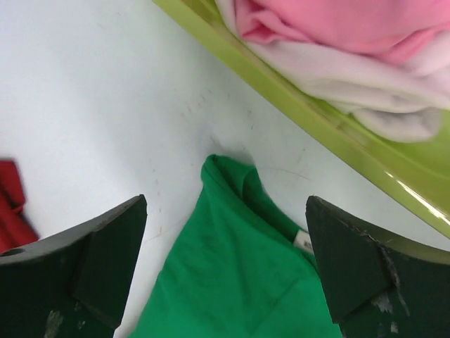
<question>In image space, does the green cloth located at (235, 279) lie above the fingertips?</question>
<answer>No.</answer>
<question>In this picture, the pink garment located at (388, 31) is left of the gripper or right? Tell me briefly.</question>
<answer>Looks like right.</answer>
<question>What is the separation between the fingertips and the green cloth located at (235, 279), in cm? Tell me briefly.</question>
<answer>About 9.5 centimetres.</answer>
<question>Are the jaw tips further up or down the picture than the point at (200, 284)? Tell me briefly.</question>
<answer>The jaw tips are further up in the picture.</answer>
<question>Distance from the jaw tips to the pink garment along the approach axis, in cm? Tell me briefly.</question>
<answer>Around 4.9 centimetres to go.</answer>
